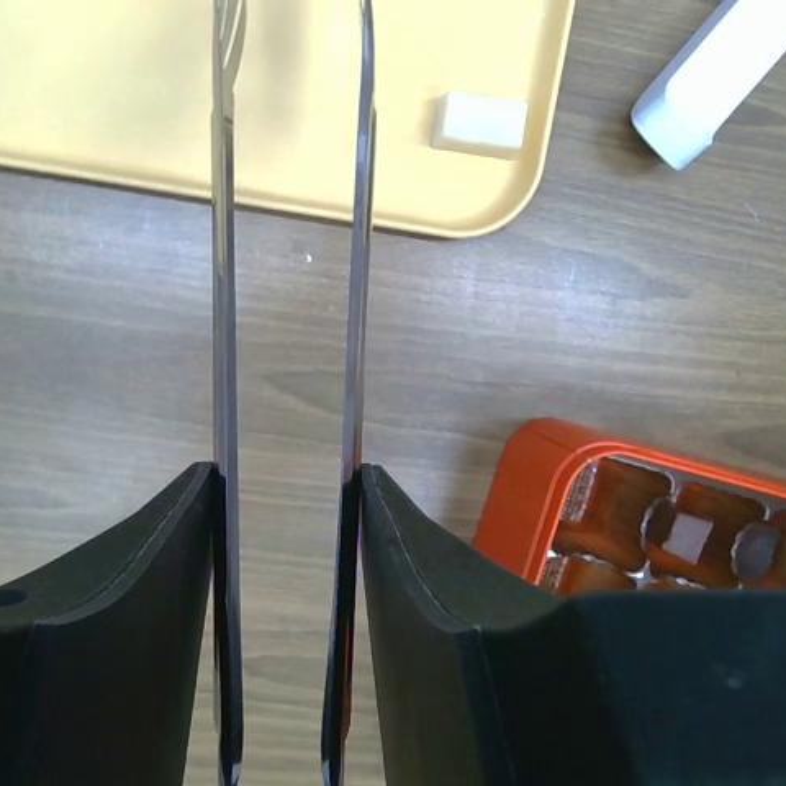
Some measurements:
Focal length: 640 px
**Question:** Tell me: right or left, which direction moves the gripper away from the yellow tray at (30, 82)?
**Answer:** right

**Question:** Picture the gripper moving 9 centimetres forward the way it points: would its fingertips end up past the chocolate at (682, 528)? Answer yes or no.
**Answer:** yes

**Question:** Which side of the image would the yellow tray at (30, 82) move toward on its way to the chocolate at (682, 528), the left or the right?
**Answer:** right

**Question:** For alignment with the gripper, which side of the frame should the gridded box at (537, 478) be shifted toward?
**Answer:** left

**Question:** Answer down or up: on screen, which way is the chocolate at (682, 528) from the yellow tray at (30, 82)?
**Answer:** down

